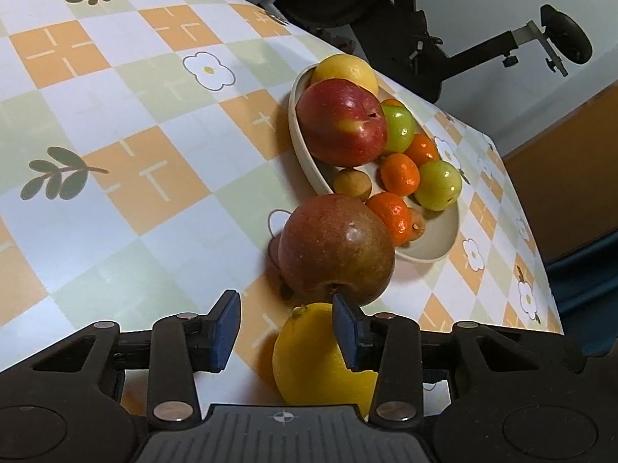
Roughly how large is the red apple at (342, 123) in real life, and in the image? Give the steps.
Physical size: about 6.2 cm
Opposite edges: (330, 79), (355, 166)
Size in the image = sqrt((355 - 330)^2 + (166 - 79)^2) = 91 px
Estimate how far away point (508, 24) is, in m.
1.084
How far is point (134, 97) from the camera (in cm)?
21.4
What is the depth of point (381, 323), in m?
0.106
